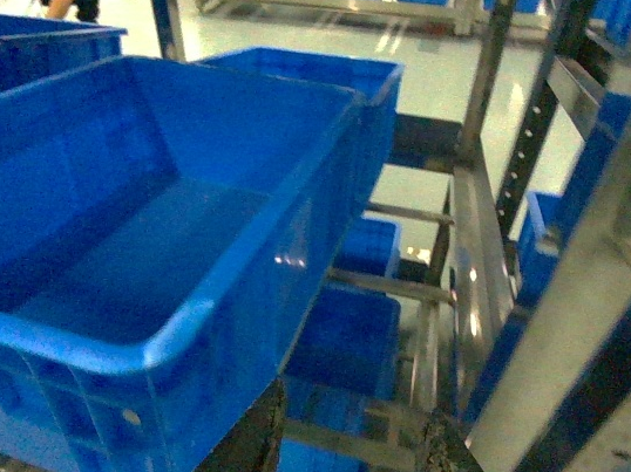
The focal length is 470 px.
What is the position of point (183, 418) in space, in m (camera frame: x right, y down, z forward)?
(-0.067, 0.093, 0.238)

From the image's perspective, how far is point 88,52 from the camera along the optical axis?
860mm

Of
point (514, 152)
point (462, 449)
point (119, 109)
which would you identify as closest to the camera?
point (462, 449)

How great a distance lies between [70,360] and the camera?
0.19m

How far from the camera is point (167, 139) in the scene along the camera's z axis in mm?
648

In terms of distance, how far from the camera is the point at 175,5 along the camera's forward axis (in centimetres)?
91.0

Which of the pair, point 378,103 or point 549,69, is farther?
point 549,69

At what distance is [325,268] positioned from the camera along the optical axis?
497 mm

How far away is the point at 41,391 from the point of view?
0.752 feet

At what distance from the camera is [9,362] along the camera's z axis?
21.7 centimetres

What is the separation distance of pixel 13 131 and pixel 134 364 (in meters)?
0.39

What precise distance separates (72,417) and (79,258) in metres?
0.32

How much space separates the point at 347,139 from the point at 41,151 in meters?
0.32

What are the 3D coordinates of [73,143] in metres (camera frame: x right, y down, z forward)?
(-0.275, -0.105, 0.540)

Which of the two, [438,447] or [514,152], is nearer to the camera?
[438,447]

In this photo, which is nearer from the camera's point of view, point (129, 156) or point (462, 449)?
point (462, 449)

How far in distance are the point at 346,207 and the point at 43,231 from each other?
13.04 inches

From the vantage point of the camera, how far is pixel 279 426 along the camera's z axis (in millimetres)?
91

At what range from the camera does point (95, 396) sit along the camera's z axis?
0.713 feet

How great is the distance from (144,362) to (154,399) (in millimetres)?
32

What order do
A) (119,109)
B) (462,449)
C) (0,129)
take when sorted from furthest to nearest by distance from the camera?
(119,109), (0,129), (462,449)

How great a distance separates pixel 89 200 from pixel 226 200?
0.536 ft

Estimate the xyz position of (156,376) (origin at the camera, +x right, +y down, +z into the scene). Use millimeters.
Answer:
(-68, 60, 201)
